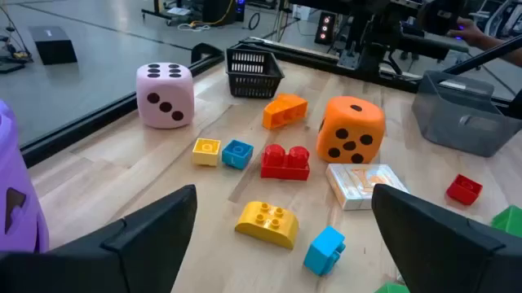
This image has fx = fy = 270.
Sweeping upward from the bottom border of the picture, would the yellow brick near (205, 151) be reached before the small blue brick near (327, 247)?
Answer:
no
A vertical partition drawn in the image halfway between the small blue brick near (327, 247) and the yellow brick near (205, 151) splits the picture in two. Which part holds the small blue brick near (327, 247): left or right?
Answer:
right
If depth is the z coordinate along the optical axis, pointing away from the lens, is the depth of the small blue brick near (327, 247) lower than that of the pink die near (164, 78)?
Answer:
yes
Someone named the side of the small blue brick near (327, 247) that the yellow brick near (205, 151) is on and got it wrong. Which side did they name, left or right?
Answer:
right
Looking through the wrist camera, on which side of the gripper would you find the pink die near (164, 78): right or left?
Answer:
left
